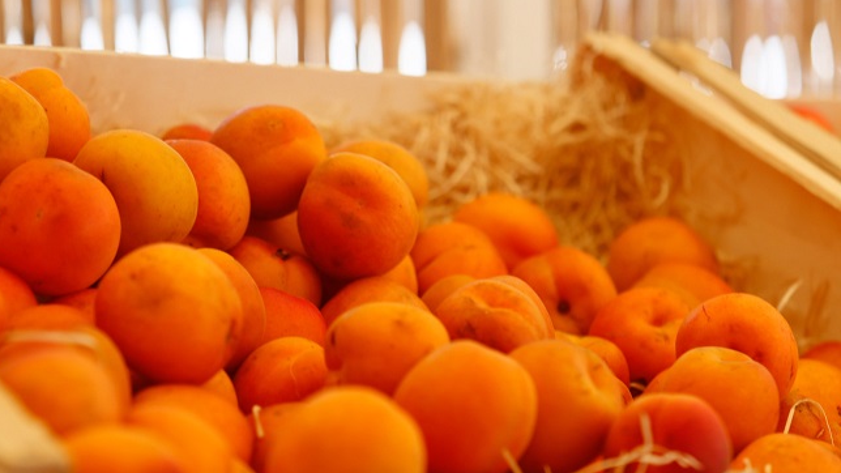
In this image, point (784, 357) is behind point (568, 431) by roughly 9 cm.
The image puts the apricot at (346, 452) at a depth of 51 cm.
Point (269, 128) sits 73 cm from the camera.
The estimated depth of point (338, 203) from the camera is 69 cm.
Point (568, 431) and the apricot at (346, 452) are 10 cm apart.
